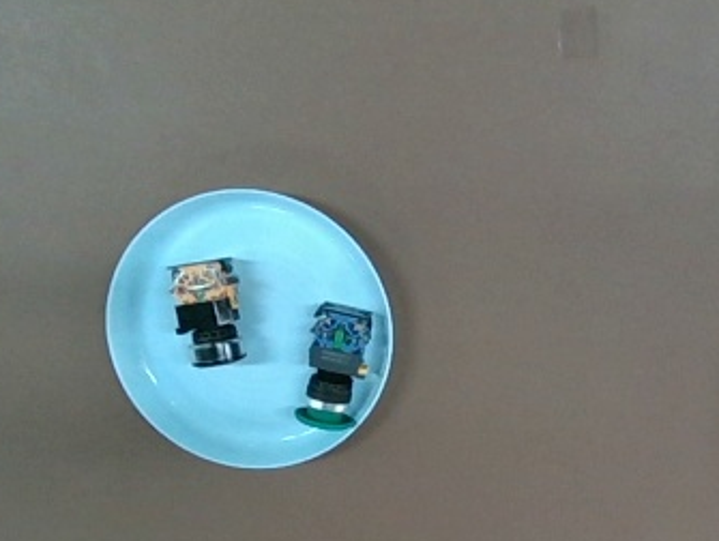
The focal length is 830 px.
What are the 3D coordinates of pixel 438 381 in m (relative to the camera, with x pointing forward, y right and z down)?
(0.554, 0.054, 0.074)

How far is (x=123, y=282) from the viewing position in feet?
1.836

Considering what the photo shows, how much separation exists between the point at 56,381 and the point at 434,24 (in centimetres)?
34.2

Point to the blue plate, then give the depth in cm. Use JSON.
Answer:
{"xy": [340, 359], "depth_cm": 53.1}

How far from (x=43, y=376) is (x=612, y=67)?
0.425m

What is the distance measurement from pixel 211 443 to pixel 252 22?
271 mm

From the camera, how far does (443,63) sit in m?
0.526

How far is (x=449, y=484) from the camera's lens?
56.3 cm

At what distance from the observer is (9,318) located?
0.590 m

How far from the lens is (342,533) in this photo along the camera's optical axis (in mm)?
579

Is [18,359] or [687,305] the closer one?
[687,305]

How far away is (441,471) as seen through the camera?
1.845ft

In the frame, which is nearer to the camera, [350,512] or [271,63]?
[271,63]

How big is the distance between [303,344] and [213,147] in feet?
0.450

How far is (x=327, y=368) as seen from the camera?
533mm

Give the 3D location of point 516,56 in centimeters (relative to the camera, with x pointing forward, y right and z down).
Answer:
(51.9, 9.7, -13.1)

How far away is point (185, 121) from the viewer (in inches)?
21.83
